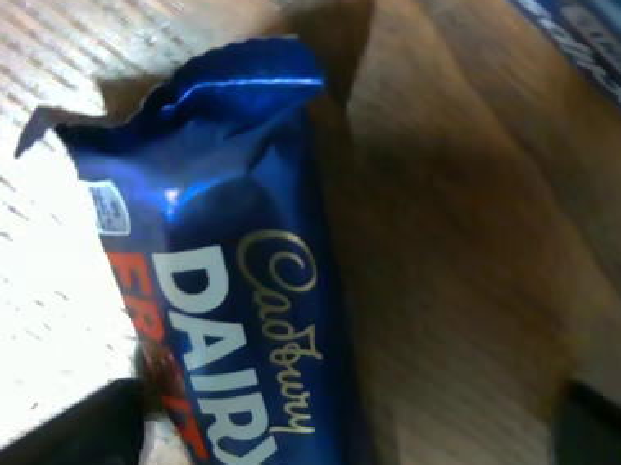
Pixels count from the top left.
1. How should I move, left or right, to get my gripper in line with the blue packet located at (x=197, y=172)? Answer in JSON.
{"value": "left"}
